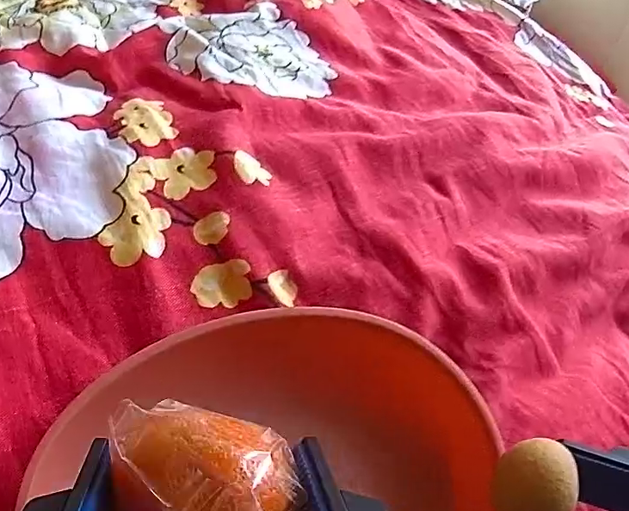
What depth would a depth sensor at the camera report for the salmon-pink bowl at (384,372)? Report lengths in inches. 7.1 inches
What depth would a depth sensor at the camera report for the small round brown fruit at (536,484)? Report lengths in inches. 4.5 inches
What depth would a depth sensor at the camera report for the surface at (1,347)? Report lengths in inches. 6.0 inches
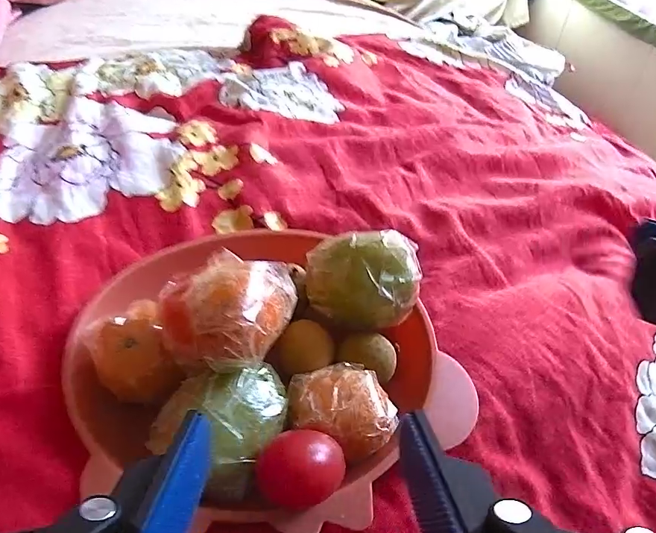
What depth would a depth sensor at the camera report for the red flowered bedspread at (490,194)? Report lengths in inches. 12.3 inches
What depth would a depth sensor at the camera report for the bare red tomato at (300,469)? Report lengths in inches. 5.2 inches
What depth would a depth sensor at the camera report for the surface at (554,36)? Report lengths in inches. 61.6 inches
